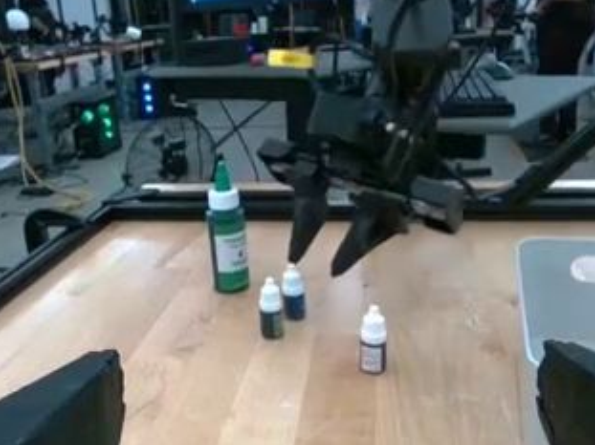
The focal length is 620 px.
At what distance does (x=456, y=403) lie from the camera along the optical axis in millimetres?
401

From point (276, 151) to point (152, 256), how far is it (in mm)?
223

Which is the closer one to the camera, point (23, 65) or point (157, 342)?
point (157, 342)

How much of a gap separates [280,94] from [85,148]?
3.784 metres

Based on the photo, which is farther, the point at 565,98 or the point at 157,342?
the point at 565,98

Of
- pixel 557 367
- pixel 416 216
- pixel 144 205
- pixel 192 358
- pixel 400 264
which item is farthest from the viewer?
pixel 144 205

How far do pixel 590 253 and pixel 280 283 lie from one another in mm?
279

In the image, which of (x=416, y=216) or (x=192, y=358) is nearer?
(x=192, y=358)

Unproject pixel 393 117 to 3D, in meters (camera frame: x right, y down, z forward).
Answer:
(0.073, -0.080, 0.485)

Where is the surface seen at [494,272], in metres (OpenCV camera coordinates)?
(0.187, 0.048, 0.598)

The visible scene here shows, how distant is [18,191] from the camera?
4.109m

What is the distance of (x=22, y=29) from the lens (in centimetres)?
404.4

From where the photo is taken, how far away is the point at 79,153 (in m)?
4.630

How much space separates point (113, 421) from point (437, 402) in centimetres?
34.2

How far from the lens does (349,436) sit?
37.5 cm

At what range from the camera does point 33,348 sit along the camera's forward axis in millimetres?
493

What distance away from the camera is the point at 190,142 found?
11.565ft

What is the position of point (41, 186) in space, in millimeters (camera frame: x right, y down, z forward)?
(-1683, -236, 3997)

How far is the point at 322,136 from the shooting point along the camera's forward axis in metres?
0.488

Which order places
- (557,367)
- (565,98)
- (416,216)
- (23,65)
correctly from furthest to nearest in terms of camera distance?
(23,65)
(565,98)
(416,216)
(557,367)

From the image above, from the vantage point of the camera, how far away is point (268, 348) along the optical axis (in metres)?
0.478

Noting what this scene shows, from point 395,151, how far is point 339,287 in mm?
157

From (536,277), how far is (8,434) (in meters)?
0.426
